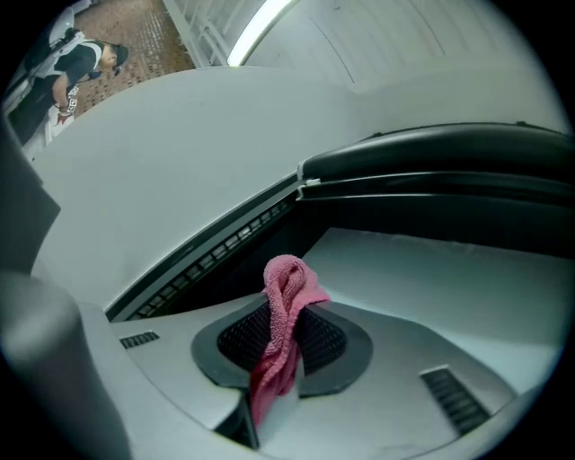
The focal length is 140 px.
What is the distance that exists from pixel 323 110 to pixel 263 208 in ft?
1.420

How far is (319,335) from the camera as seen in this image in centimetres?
6.9

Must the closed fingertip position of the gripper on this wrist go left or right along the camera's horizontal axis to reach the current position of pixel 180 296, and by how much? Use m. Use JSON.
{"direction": "left", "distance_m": 0.085}

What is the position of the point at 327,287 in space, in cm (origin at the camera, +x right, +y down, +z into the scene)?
(4.2, 6.1, 12.9)

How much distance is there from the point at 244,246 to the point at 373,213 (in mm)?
147

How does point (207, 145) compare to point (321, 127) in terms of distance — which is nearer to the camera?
point (207, 145)

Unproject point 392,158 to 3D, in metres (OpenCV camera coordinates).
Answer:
(0.103, -0.068, 0.103)

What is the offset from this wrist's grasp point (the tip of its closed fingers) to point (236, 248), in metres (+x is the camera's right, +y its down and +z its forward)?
(-0.040, -0.034, 0.019)

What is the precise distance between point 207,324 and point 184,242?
14.8 centimetres

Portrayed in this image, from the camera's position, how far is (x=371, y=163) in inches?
4.72

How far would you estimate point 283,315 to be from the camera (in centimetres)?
9.1

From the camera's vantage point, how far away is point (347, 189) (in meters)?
0.122

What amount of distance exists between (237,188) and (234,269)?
0.449 feet

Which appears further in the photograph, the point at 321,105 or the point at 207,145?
the point at 321,105

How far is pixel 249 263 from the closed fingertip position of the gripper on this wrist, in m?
0.047

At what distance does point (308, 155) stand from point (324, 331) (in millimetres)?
345

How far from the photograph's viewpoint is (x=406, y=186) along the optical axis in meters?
0.082

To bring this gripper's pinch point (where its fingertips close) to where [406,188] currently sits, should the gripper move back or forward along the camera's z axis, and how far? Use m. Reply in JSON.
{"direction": "back", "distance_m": 0.024}

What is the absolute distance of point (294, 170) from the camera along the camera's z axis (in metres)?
0.283

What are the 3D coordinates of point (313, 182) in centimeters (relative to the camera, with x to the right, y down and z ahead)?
(3.4, -5.7, 16.2)

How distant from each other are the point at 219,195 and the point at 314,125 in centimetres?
32.4

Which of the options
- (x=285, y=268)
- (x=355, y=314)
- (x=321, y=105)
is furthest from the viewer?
(x=321, y=105)

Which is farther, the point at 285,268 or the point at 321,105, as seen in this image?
the point at 321,105

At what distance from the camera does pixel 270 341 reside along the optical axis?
0.090 metres

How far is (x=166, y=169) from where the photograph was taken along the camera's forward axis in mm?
138

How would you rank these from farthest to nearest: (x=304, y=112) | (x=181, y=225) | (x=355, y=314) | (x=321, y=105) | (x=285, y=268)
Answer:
(x=321, y=105) → (x=304, y=112) → (x=181, y=225) → (x=285, y=268) → (x=355, y=314)

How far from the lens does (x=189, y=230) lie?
0.544 feet
